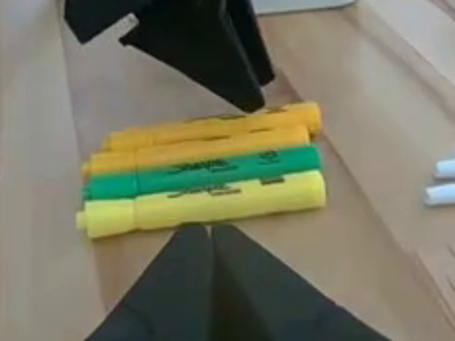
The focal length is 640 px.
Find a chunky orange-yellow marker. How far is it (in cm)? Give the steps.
Position in the image: (265, 140)
Endpoints: (82, 166), (309, 134)
Size in pixels = √((309 − 82)² + (166 − 134)²) = 229 px
Real size ≈ 12.0 cm
Depth = focal length × real size / size in pixels = 640 × 12.0 / 229 = 33.5 cm
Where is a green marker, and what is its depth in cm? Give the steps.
Position in the image: (112, 187)
Endpoints: (84, 191), (321, 156)
Size in pixels = √((321 − 84)² + (191 − 156)²) = 240 px
Real size ≈ 12.0 cm
Depth = focal length × real size / size in pixels = 640 × 12.0 / 240 = 32.0 cm
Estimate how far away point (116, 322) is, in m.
0.070
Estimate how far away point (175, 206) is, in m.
0.306
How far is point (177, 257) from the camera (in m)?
0.089
